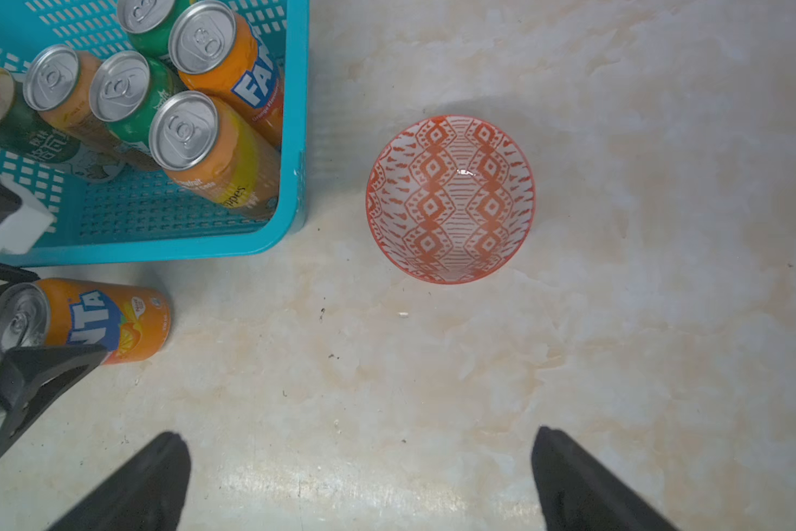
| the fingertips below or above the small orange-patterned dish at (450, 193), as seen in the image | below |
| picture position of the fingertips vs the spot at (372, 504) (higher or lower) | higher |
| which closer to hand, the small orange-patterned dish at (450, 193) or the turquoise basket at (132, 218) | the small orange-patterned dish |
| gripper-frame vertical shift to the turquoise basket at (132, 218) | 7.7 centimeters down |
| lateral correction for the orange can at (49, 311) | left |
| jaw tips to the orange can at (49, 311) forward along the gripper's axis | 13.3 centimeters |
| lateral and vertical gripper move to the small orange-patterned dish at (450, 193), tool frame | 7.0 centimeters right, then 2.2 centimeters down |
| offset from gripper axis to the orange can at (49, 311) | 21.4 centimeters left, then 6.9 centimeters down |
